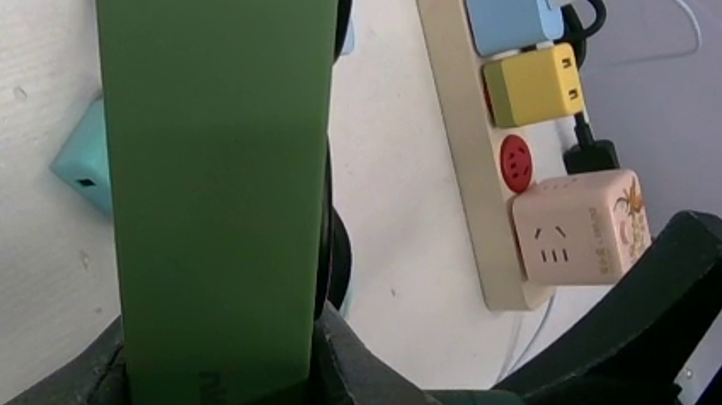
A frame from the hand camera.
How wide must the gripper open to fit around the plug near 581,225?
0.073 m.
